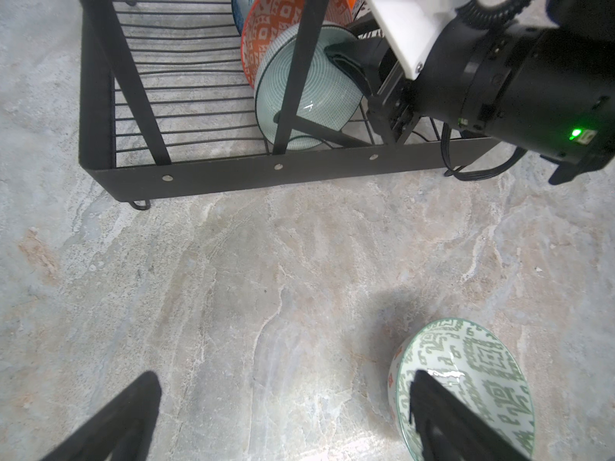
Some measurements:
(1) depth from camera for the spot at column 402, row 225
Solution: Maybe 12.4 in.
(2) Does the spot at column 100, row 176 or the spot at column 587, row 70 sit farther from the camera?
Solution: The spot at column 100, row 176.
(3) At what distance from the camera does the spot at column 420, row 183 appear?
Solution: I'd say 13.4 in.
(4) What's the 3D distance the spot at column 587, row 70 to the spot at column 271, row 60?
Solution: I get 7.4 in.
